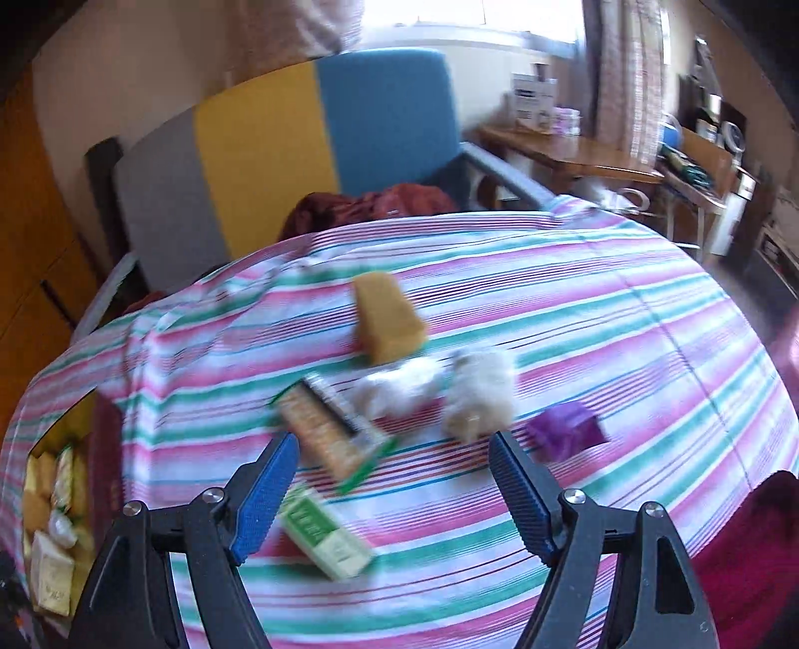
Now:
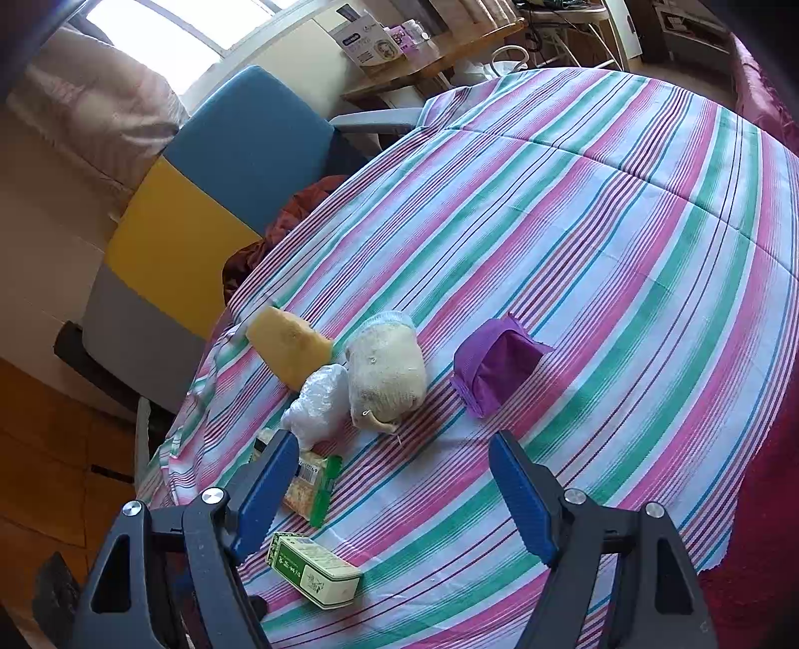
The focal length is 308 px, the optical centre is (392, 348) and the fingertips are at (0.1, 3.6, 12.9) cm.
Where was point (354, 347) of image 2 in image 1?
[477, 361]
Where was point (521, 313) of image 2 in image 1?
[586, 406]
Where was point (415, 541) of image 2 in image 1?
[447, 540]
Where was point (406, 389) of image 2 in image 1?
[510, 415]
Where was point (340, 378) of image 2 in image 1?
[439, 375]
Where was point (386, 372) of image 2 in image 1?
[505, 395]
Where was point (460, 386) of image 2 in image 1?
[538, 434]
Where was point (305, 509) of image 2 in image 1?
[345, 473]
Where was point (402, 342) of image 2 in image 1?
[517, 379]
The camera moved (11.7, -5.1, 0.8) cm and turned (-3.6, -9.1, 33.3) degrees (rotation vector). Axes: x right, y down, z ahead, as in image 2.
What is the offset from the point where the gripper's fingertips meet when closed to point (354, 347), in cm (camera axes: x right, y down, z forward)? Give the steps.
Match in image 1: (477, 361)
Lens distortion: small
With the camera's turn undone = (477, 361) rotated by (3.6, 9.1, -33.3) degrees = (517, 277)
Shift in x = 517 - 354 = 163 px
Pixels from centre = 517 - 392 = 125 px
Depth = (focal length · move right - pixels from centre · move ahead) / shift = (308 · 11.7 - 125 · 0.8) / 163 = (3603.6 - 100) / 163 = 3503.6 / 163 = 21.5 cm
Right of the camera = (x - centre x) · depth / focal length = (354 - 392) · 21.5 / 308 = -2.7 cm
Down from the camera = (y - centre y) · depth / focal length = (347 - 348) · 21.5 / 308 = -0.1 cm
Offset = (right, down, depth) - fingertips = (-2.7, -0.1, 21.5) - (0.1, 3.6, 12.9) = (-2.8, -3.7, 8.6) cm
Between the fingers? no
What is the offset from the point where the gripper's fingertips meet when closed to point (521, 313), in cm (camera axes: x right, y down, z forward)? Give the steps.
Match in image 1: (586, 406)
Lens distortion: too large to triangulate
Depth by eye ≈ 19.3 cm
Right of the camera ≈ 8.7 cm
Down from the camera ≈ -2.4 cm
Offset = (right, down, depth) - fingertips = (8.7, -2.4, 19.3) - (0.1, 3.6, 12.9) = (8.6, -6.0, 6.4) cm
Between the fingers? no
